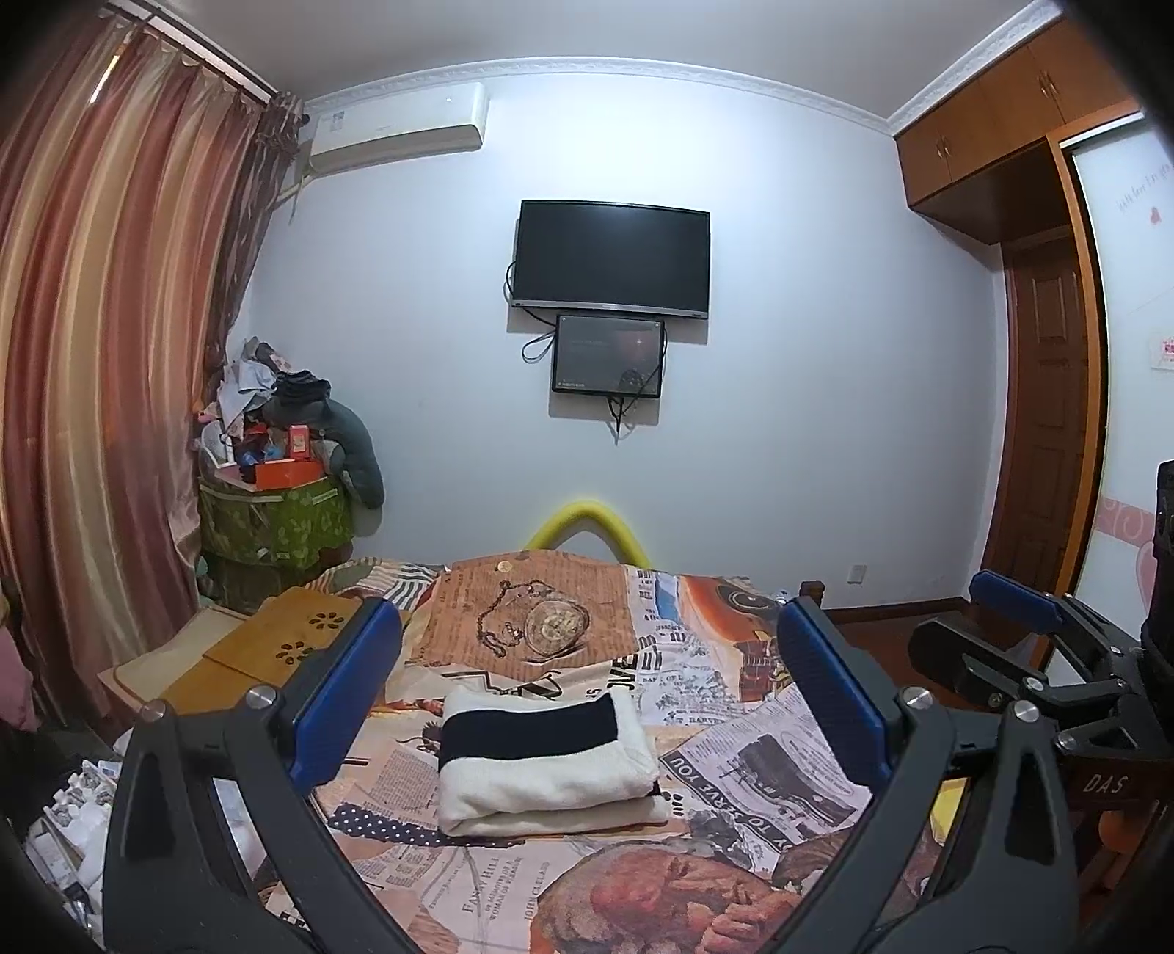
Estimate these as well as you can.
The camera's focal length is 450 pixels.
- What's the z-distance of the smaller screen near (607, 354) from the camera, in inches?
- about 62.7 inches
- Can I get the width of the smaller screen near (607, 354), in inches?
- about 15.8 inches
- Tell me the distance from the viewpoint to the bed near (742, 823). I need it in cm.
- about 33.0 centimetres
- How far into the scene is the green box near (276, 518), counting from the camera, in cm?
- about 129.8 centimetres
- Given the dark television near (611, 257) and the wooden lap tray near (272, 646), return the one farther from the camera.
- the dark television
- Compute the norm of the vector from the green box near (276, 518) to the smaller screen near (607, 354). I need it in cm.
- about 133.0 centimetres
